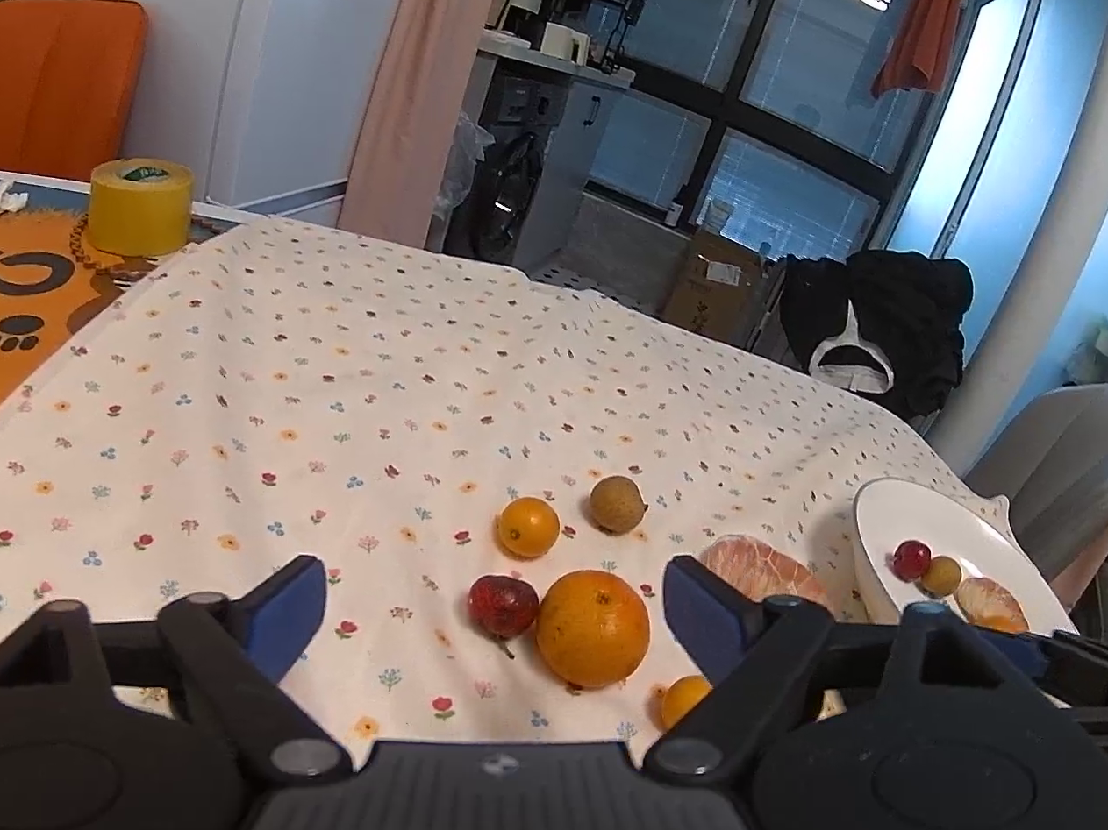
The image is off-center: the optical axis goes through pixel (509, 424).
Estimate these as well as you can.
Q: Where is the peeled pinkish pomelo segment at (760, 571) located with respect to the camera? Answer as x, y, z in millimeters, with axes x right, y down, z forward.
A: (125, 76, 289)
